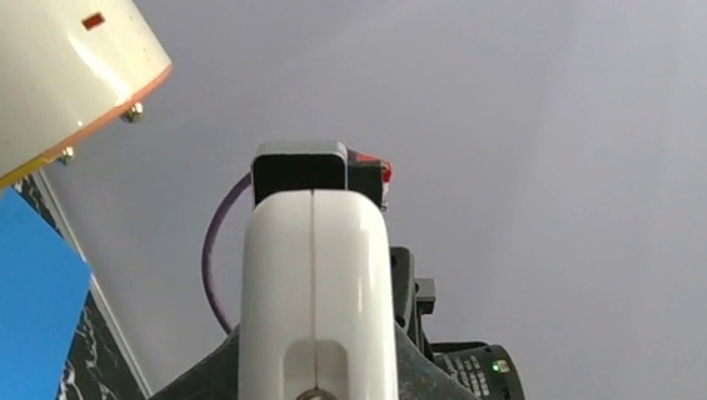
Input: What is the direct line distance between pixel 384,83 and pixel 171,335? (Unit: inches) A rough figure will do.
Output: approx 17 in
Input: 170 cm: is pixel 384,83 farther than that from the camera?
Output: Nope
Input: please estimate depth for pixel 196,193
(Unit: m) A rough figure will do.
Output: About 0.80 m.
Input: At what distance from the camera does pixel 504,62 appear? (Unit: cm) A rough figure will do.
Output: 75 cm or so.
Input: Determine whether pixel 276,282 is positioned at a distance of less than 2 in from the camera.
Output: Nope
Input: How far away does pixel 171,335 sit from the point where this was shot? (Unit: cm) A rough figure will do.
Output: Roughly 82 cm from the viewpoint.
